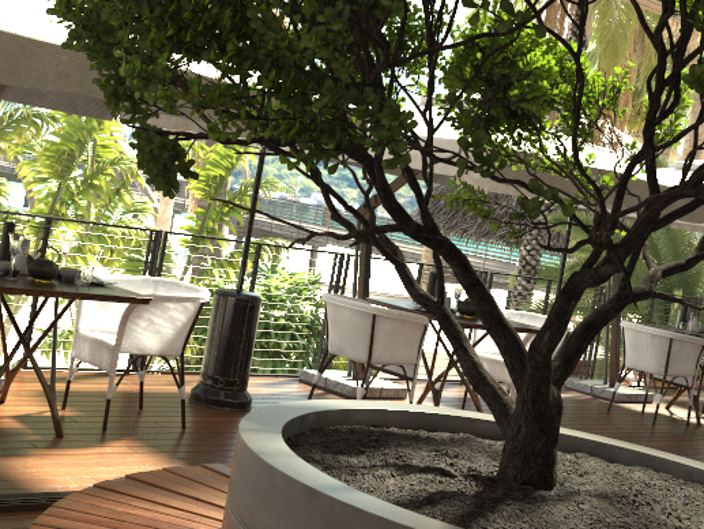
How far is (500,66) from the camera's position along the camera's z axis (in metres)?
3.94

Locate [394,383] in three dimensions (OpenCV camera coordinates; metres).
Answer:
(0.31, 0.90, 9.27)

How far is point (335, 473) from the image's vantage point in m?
2.85

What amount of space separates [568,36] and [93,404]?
13604 mm

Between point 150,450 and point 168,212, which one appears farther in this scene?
point 168,212

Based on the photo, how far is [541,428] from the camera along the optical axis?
2898mm

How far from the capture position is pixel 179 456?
6148 mm

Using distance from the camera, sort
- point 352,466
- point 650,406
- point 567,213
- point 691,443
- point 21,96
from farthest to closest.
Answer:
1. point 650,406
2. point 691,443
3. point 21,96
4. point 352,466
5. point 567,213

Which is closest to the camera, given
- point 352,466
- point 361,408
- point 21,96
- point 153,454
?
point 352,466

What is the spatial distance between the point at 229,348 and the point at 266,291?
25.1 ft

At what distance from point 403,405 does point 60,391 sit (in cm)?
396

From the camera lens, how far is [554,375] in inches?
119

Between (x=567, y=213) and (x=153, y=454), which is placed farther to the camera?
(x=153, y=454)

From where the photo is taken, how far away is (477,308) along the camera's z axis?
9.73 ft

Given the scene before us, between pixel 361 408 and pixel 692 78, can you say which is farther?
pixel 361 408

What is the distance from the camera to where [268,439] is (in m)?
2.88

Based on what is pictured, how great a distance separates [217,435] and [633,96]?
4540cm

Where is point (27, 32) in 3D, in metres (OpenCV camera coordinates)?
(-1.32, -0.95, 4.83)

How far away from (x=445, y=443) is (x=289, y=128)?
155cm

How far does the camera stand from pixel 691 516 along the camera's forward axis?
114 inches

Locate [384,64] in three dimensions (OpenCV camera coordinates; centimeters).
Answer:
(7, -42, 254)

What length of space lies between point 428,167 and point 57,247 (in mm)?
11480

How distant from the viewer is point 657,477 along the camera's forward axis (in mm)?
3459
